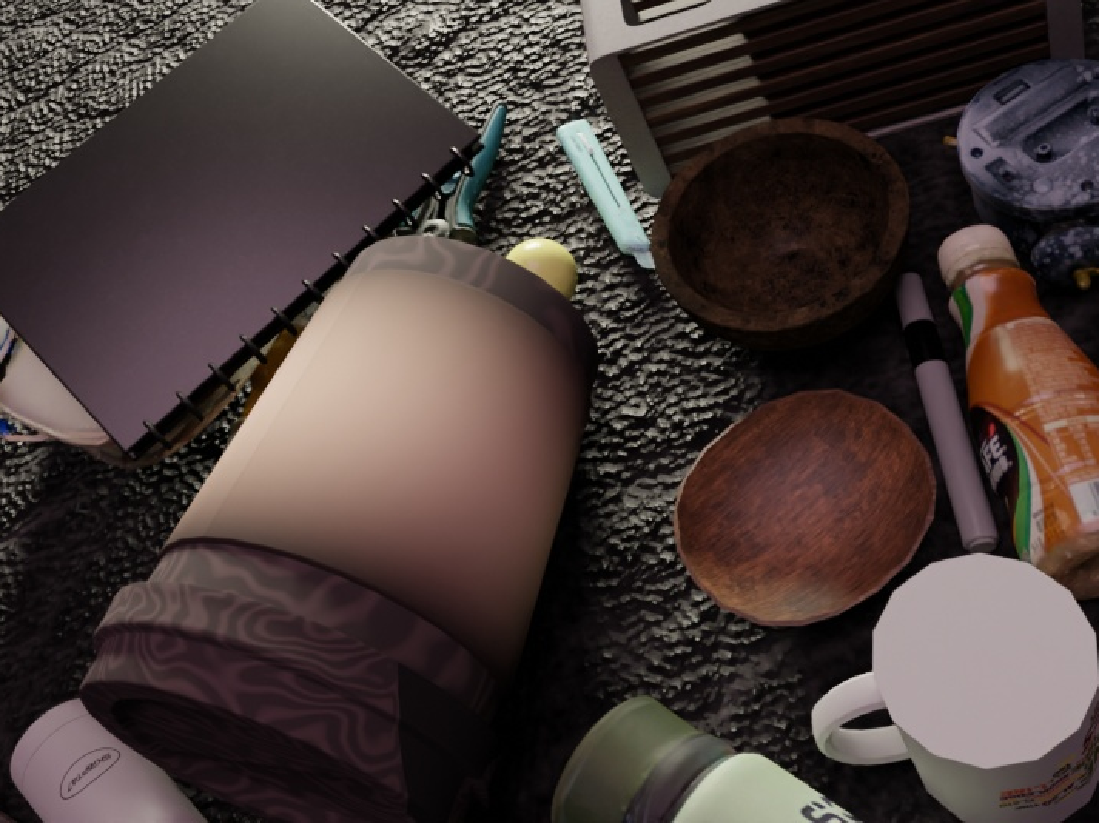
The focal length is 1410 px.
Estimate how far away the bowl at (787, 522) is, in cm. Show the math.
Endpoints: (673, 512), (935, 510)
Real size ≈ 11.4 cm
Apparent size = sqrt((935 - 673)^2 + (512 - 510)^2) = 262 px
Distance = focal length * real size / apparent size = 1410 * 11.4 / 262 = 61.4 cm
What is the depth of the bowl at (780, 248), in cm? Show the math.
Endpoints: (651, 232), (907, 232)
Real size ≈ 12.3 cm
Apparent size = 907 - 651 = 256 px
Distance = focal length * real size / apparent size = 1410 * 12.3 / 256 = 67.7 cm
